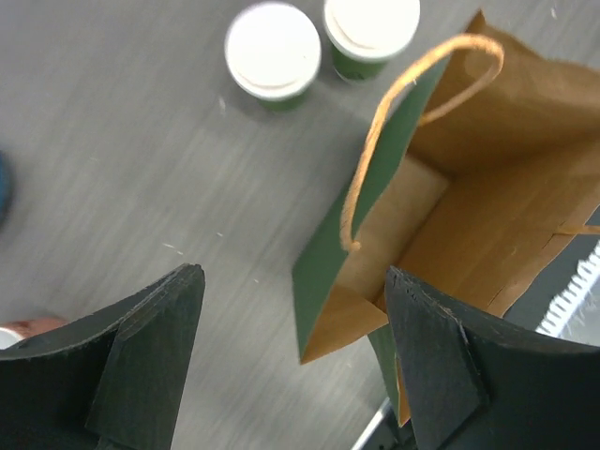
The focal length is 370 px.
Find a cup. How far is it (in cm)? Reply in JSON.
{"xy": [369, 32], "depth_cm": 33.3}
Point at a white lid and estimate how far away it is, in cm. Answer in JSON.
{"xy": [272, 41], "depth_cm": 33.7}
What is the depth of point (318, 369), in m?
0.46
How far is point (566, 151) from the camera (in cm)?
23.8
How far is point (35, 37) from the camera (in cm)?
46.3
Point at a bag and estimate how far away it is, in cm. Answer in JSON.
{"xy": [492, 189], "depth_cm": 30.9}
